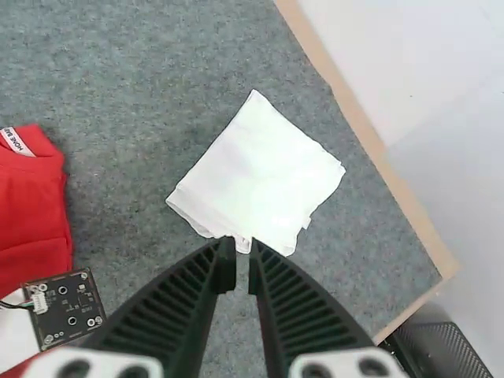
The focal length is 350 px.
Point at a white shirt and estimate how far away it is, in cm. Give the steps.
Pixel: (260, 177)
Opposite edges: (209, 147), (307, 226)
Size in the image = sqrt((307 - 209)^2 + (226 - 147)^2) = 126 px
True size: about 14.1 cm
Depth = focal length * true size / size in the image = 350 * 14.1 / 126 = 39.2 cm
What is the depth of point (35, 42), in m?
0.37
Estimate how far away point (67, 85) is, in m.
0.37
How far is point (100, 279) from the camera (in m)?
0.32
